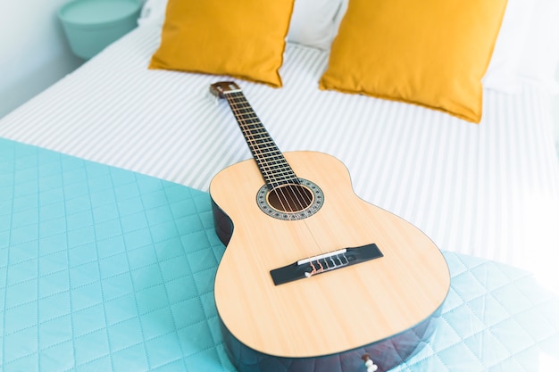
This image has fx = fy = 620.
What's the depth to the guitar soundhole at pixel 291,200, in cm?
119.2 cm
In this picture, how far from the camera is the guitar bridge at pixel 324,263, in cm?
105.3 cm
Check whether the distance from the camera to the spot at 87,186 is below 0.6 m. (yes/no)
No
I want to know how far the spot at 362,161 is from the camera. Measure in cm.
138.4 cm
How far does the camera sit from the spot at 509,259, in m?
1.177 m
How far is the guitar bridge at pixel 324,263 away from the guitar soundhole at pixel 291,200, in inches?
7.2 in
